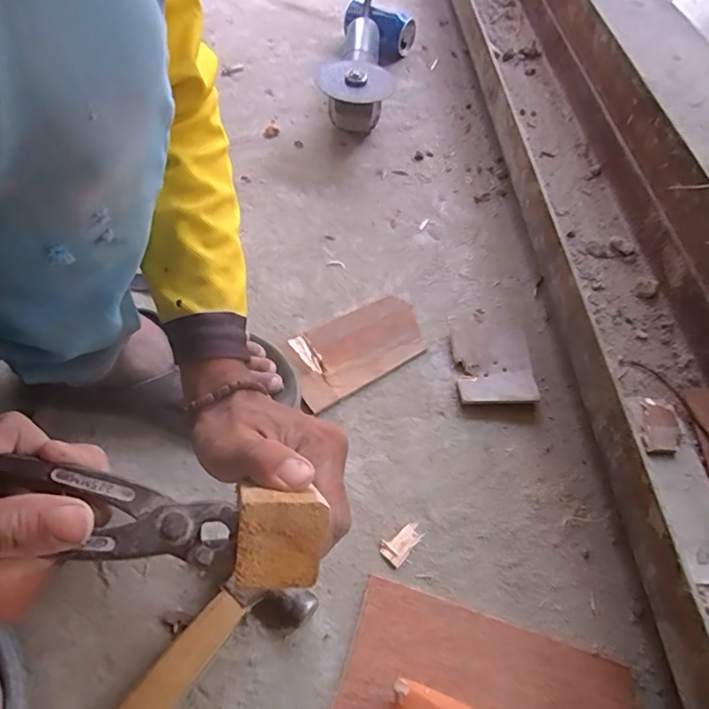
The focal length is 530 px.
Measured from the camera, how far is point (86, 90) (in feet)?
0.507

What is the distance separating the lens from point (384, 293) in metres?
0.578

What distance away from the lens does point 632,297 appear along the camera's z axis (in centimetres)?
53.3

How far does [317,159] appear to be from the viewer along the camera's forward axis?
2.354 ft

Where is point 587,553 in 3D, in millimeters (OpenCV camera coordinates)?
(189, 161, 426)

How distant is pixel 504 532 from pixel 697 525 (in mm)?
137

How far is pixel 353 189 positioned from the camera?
67.7 centimetres

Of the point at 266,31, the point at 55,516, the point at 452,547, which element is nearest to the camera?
the point at 55,516

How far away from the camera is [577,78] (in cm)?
71.0

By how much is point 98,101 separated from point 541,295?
49.4 cm

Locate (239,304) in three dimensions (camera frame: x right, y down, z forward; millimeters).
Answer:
(-74, -32, 336)

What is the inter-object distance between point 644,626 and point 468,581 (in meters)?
0.133

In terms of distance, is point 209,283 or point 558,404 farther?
point 558,404

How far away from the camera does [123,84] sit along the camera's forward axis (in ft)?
0.539

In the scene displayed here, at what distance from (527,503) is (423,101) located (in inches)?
24.67

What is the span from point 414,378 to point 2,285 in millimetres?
361

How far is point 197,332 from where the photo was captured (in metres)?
0.319

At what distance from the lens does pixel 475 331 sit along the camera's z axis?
55.1 cm

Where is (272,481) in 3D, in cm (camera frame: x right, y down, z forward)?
(-3.7, 5.8, 24.1)

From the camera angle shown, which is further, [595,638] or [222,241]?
[595,638]

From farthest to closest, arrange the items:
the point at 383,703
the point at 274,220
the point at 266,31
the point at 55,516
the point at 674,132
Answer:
the point at 266,31, the point at 274,220, the point at 674,132, the point at 383,703, the point at 55,516

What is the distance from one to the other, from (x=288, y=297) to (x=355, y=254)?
9.9cm
